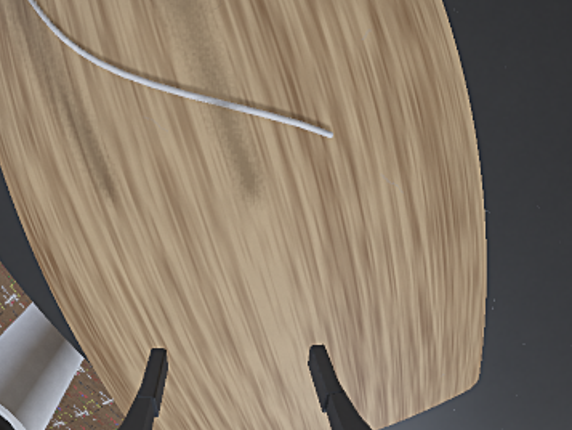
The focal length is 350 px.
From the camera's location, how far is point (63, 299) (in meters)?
0.182

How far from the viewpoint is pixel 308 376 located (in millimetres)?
222

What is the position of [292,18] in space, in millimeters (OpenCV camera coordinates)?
(6, -100, 161)

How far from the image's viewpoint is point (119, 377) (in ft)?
0.665

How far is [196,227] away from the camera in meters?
0.183

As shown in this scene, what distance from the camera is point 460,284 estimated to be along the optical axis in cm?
22.2

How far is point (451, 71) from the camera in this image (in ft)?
0.595

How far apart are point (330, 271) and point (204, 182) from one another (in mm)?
88

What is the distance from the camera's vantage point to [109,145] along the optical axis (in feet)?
0.537

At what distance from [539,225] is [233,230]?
0.226 m

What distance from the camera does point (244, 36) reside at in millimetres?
160

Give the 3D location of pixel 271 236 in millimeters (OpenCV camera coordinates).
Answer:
(-8, 12, 190)

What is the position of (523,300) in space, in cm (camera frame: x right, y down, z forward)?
(19.7, 7.1, 24.1)

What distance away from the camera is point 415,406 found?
0.250 metres
